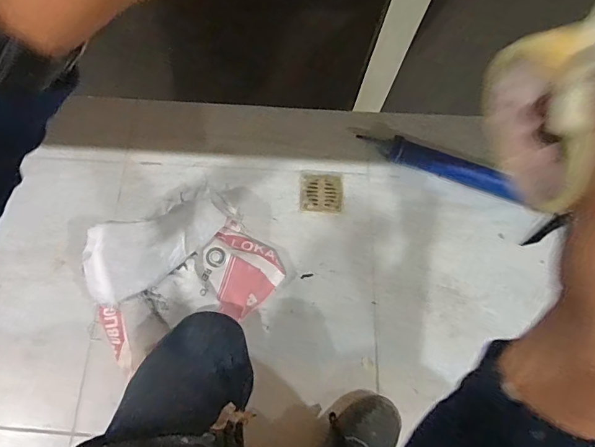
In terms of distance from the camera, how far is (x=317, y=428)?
850 mm

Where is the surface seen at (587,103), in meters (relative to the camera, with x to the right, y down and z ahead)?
(0.122, -0.052, 0.192)

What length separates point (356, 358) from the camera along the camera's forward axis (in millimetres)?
903

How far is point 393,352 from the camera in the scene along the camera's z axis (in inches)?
36.63

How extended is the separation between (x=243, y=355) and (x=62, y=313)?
523 millimetres

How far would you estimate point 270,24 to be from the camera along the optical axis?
32.8 cm

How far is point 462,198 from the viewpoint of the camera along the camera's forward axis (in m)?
1.044

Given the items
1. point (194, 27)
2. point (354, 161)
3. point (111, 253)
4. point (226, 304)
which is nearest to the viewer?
point (194, 27)

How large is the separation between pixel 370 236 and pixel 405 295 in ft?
0.489

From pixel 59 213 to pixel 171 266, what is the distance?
41.9 cm

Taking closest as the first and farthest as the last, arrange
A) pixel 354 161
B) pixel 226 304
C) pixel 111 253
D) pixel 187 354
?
pixel 187 354 → pixel 111 253 → pixel 226 304 → pixel 354 161

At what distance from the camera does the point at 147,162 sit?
3.363 ft

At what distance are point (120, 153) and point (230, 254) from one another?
1.420ft

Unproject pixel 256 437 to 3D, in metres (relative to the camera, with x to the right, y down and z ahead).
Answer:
(-0.087, 0.429, 0.855)

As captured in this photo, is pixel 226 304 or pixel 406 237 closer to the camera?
pixel 226 304

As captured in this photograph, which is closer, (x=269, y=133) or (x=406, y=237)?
(x=406, y=237)

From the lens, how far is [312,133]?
1095mm

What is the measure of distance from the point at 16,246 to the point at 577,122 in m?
1.059

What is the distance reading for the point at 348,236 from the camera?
99.2 centimetres

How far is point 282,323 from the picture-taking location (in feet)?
3.067

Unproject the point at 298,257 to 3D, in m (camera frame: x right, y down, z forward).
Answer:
(-0.002, 0.078, 0.981)

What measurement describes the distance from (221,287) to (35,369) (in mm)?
485

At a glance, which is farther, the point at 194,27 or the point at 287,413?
the point at 287,413
